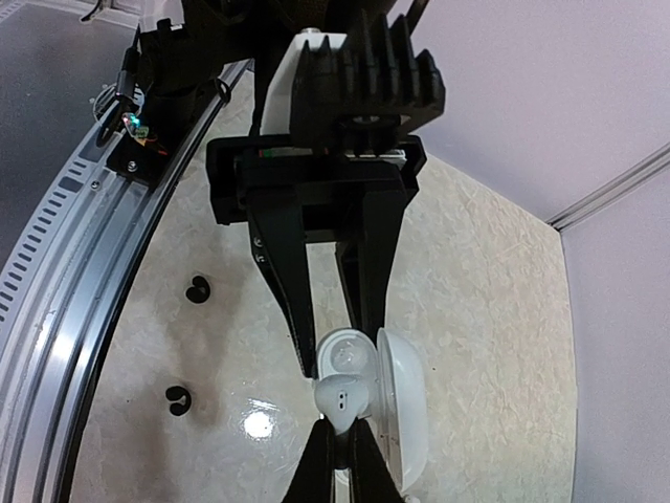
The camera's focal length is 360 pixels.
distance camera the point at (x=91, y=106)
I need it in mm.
354mm
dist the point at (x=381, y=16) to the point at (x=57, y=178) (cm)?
39.6cm
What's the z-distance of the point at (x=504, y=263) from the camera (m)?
0.549m
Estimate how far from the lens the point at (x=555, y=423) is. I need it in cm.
46.1cm
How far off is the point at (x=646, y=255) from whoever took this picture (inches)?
19.1in
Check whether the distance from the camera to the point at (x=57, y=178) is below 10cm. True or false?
False
